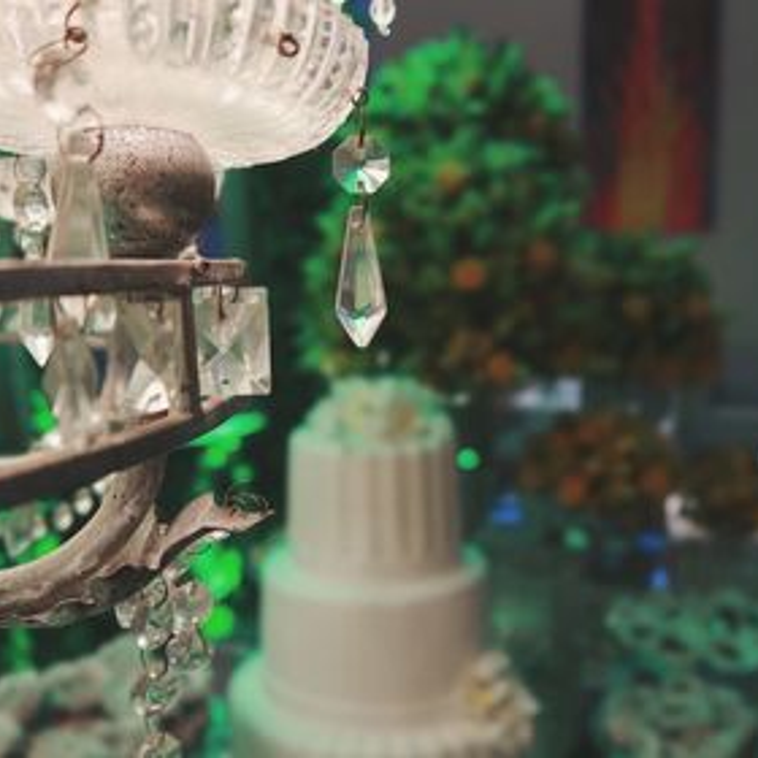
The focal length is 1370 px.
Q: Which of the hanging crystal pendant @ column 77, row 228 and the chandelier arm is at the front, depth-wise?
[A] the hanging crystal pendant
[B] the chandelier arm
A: [A] the hanging crystal pendant
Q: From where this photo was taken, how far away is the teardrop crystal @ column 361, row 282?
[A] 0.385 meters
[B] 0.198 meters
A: [A] 0.385 meters
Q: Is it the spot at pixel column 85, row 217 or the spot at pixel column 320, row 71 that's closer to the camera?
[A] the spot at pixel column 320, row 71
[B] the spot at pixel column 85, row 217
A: [B] the spot at pixel column 85, row 217
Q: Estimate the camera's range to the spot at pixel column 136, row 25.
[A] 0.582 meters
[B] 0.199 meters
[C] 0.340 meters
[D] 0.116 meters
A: [C] 0.340 meters
